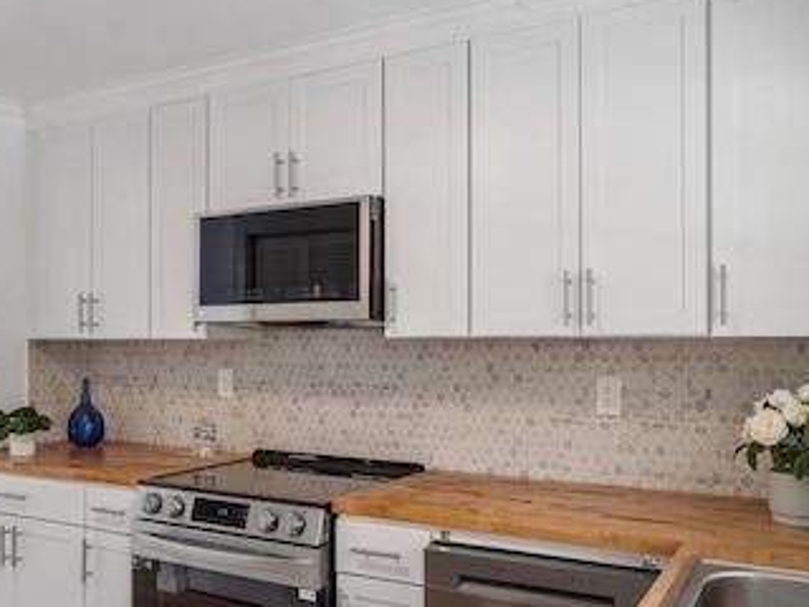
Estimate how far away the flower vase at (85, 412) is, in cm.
351.7
